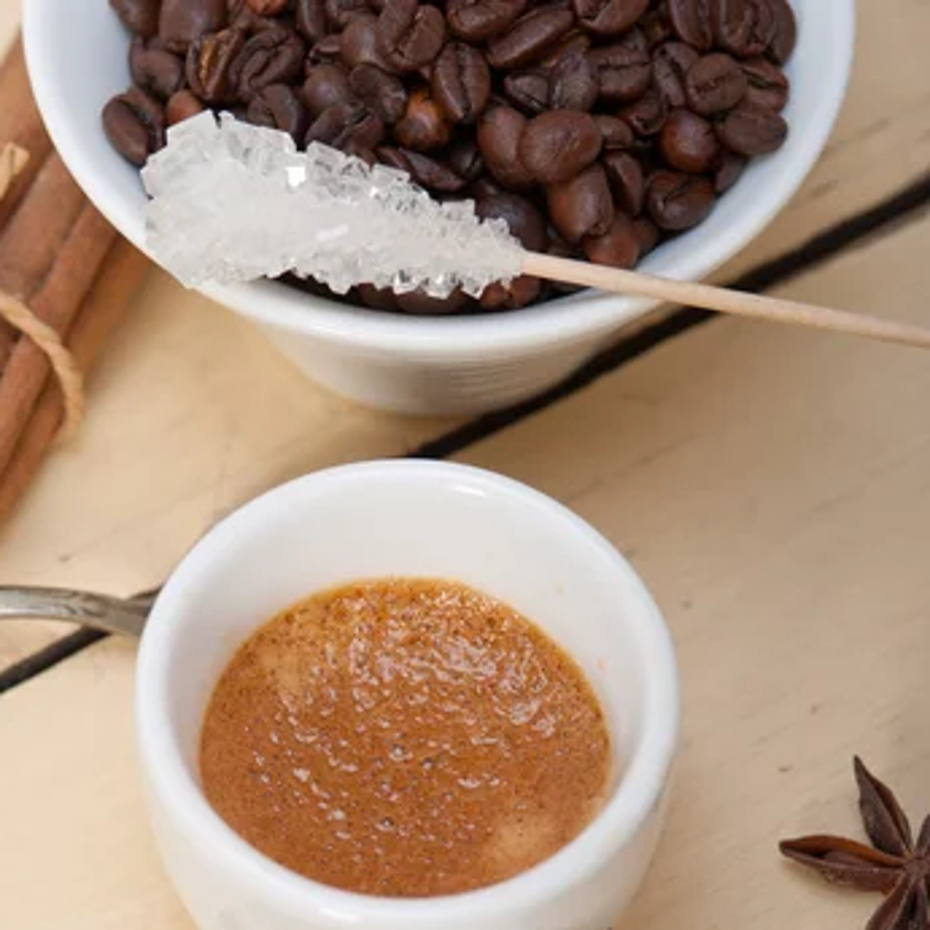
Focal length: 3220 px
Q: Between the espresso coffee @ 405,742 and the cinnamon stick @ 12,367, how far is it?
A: 84 mm.
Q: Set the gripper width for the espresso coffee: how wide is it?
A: 48 mm.
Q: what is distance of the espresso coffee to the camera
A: 392 mm.
